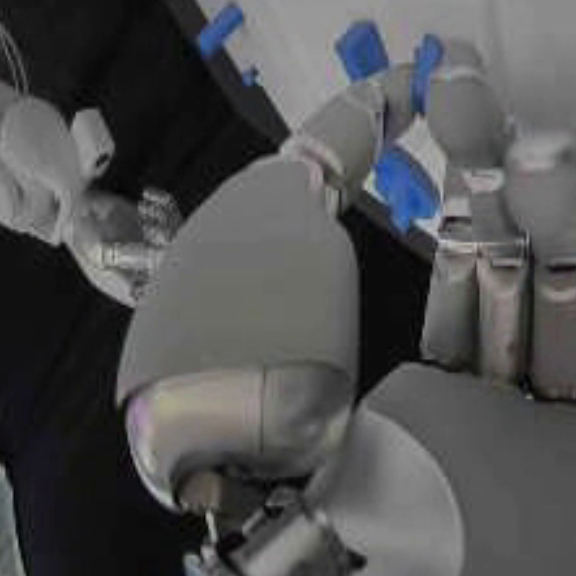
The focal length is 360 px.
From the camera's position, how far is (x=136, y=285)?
15.16 inches

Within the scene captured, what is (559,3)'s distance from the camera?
72 millimetres

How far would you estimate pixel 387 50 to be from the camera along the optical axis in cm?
14.8

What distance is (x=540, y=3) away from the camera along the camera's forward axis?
77 millimetres

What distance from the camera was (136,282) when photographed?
1.258ft
